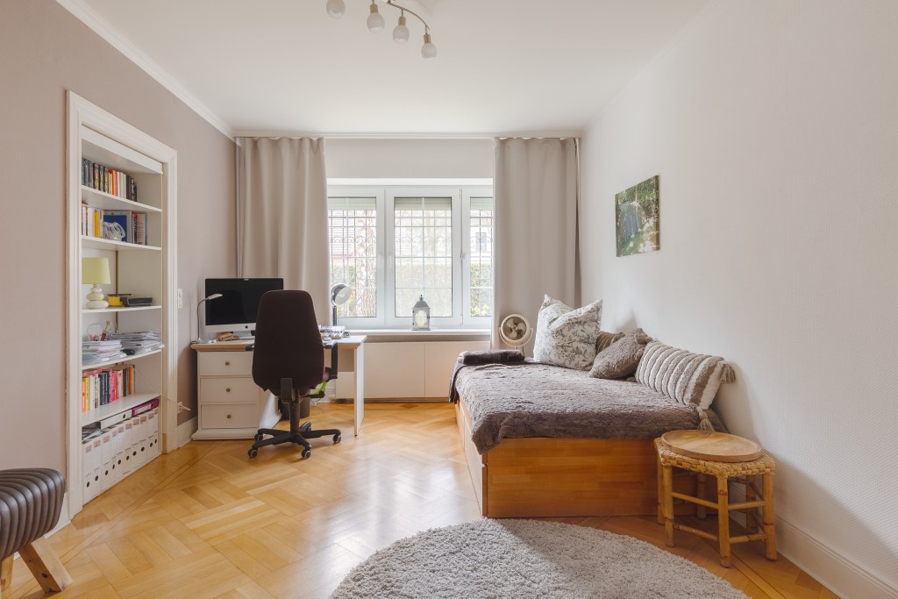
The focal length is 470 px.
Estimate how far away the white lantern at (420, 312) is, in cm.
473.4
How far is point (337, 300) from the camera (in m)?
4.28
